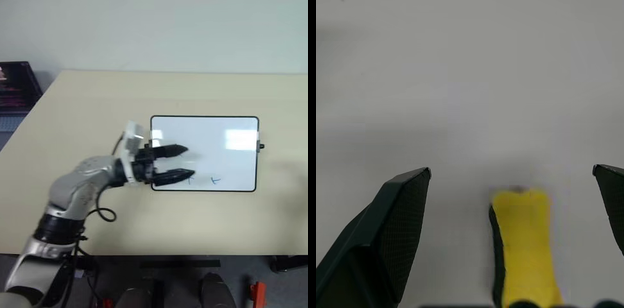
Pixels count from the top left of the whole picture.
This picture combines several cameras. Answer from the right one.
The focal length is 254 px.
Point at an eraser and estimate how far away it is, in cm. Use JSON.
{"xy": [524, 247], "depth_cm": 15.5}
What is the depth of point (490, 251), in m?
0.175
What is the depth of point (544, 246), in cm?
15.8
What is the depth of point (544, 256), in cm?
15.5
